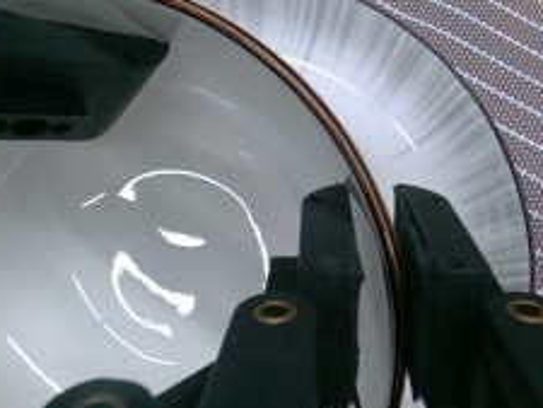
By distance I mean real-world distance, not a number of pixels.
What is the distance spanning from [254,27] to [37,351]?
4.80 inches

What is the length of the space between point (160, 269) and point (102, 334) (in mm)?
23

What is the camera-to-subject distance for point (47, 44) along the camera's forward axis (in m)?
0.078

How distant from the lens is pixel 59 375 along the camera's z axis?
14.3 cm

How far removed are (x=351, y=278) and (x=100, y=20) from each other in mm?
59

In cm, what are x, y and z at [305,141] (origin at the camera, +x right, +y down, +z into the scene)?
(0.7, -1.2, 10.2)

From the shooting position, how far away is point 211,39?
0.086 meters

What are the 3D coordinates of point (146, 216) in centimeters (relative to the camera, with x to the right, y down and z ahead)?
(-3.2, 0.3, 14.0)

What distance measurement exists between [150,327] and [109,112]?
0.247 feet

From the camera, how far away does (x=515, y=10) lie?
207mm

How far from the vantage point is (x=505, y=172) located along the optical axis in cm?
15.1

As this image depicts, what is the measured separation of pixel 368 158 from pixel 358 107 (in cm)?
1.9

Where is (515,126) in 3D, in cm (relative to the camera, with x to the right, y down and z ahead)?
(9.2, -2.9, 18.9)

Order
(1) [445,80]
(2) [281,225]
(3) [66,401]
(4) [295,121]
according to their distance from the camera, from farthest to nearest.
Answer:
(1) [445,80]
(2) [281,225]
(4) [295,121]
(3) [66,401]

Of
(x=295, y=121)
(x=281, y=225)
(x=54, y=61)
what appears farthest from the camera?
(x=281, y=225)

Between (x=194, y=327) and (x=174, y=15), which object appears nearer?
(x=174, y=15)

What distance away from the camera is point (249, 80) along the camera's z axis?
9.6 cm

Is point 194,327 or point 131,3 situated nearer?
point 131,3

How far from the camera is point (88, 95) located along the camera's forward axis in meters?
0.085

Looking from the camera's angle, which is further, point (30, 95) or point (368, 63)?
point (368, 63)

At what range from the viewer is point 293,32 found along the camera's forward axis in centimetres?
18.3

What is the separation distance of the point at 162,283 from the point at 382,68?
10.0cm

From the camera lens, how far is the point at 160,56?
90 mm
